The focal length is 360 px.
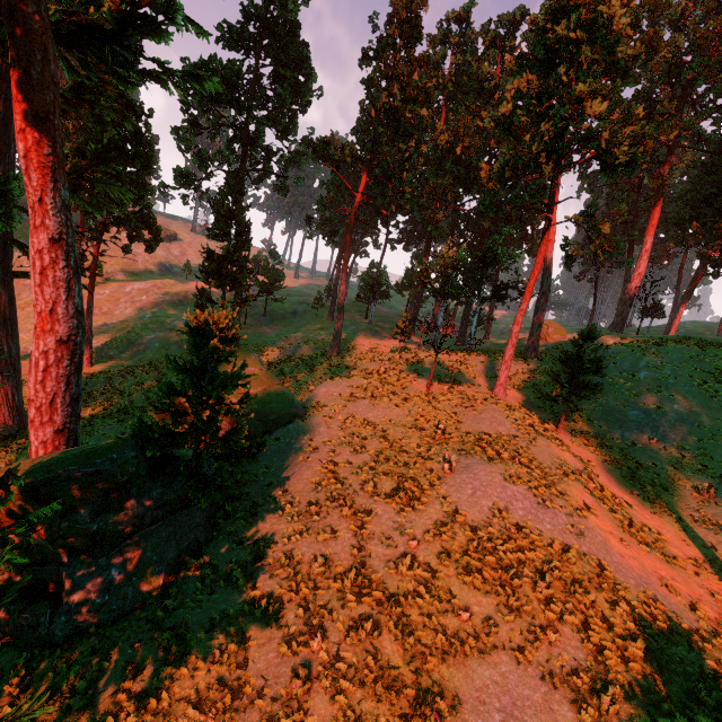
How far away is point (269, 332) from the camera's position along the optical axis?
4412 centimetres

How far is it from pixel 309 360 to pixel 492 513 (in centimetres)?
2279

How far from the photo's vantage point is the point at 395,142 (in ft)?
101

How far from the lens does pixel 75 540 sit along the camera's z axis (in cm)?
1133

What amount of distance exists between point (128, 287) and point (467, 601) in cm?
5566

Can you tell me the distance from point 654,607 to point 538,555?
12.2 ft

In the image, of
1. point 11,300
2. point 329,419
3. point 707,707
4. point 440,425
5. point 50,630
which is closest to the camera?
point 707,707

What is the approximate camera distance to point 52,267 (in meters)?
12.3

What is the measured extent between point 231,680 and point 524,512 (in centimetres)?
1016

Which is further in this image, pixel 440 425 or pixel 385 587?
pixel 440 425

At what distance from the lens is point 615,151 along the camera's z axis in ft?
53.5

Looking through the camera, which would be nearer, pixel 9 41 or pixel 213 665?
pixel 213 665

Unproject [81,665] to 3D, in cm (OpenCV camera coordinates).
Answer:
(-773, 842, 999)

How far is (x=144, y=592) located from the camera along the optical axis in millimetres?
11672

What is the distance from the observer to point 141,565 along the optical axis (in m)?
12.0

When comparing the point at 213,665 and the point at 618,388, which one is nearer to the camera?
the point at 213,665

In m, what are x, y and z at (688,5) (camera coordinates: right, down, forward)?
(33.67, -36.57, 37.09)

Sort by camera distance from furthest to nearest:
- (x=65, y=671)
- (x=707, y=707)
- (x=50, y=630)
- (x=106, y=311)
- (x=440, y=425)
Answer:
1. (x=106, y=311)
2. (x=440, y=425)
3. (x=50, y=630)
4. (x=65, y=671)
5. (x=707, y=707)

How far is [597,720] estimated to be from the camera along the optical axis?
8.08 meters

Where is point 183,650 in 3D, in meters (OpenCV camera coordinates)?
(-4.78, 7.78, 9.70)

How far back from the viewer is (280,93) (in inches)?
1253

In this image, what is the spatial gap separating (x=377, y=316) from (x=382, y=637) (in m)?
51.5

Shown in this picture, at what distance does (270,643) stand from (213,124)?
41366mm
